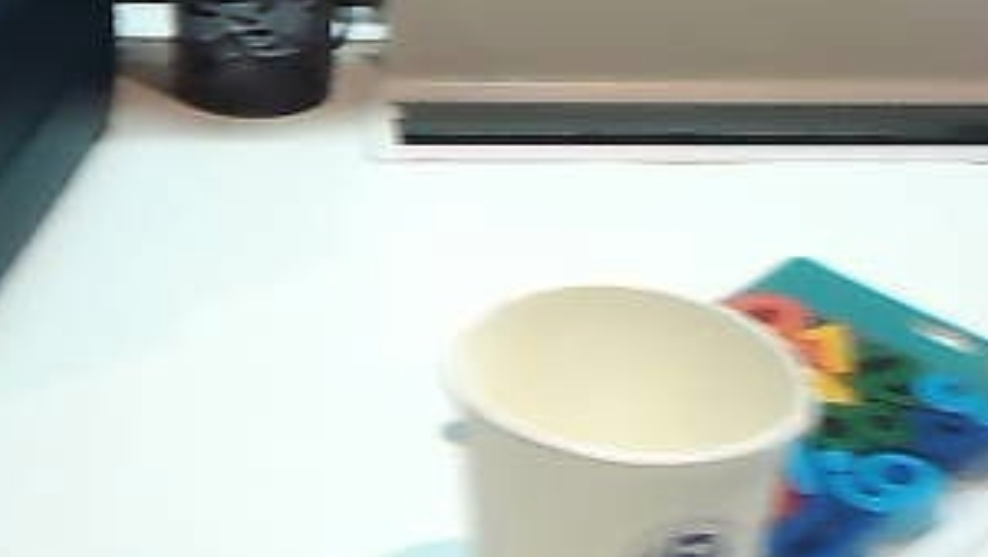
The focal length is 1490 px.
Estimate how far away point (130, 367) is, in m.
0.47
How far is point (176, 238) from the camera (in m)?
0.55
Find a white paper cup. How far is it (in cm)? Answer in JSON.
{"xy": [637, 420], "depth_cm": 34.7}
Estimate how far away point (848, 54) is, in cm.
72.6
